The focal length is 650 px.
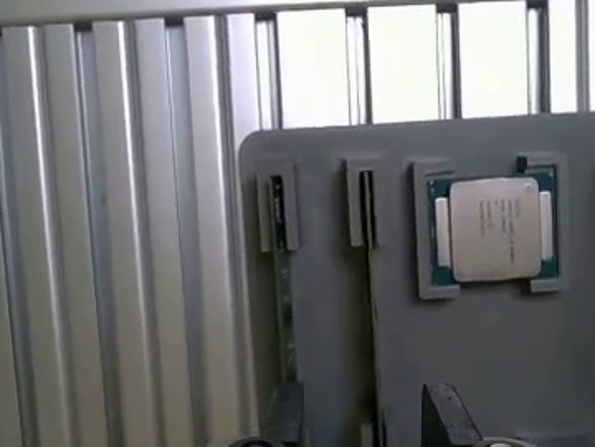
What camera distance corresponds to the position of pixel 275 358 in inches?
11.62

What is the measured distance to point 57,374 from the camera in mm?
304

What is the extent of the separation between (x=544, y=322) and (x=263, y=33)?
179mm

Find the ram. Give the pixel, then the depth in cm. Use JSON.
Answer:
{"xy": [371, 323], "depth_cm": 28.4}

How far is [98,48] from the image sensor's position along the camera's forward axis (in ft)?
0.961

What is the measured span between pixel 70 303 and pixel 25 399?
2.02 inches

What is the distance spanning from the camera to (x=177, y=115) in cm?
29.5

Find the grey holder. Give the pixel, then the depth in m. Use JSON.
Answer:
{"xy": [529, 356], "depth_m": 0.286}

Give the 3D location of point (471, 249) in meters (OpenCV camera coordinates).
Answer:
(0.073, 0.011, 0.270)

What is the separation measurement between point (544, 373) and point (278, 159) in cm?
15.2

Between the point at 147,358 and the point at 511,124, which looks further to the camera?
the point at 147,358

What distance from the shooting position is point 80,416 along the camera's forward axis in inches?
12.02

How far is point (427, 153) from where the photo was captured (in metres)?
0.281

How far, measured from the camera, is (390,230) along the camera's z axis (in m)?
0.282

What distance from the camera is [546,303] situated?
0.933 feet

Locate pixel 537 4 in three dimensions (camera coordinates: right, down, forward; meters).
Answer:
(0.107, -0.097, 0.286)

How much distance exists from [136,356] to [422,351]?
0.429ft
